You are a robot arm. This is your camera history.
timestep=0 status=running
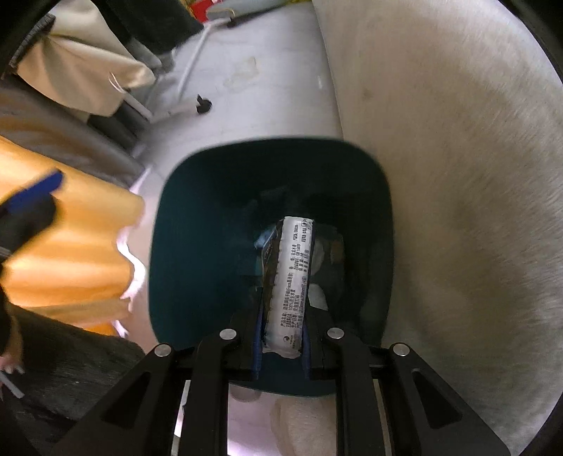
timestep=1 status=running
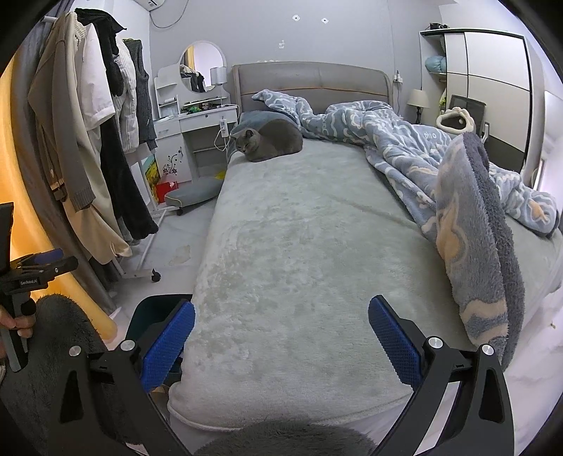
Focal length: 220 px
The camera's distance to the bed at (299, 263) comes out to 0.346 metres.
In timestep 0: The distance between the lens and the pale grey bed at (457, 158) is 0.063 metres.
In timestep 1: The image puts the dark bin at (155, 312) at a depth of 0.513 metres.
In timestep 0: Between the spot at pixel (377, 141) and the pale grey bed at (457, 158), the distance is 0.102 metres.
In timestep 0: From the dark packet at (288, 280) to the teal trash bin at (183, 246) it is 0.179 metres.
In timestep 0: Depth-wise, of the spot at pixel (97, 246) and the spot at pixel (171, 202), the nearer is the spot at pixel (171, 202).
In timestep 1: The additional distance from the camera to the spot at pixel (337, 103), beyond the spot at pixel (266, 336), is 1.300 metres.
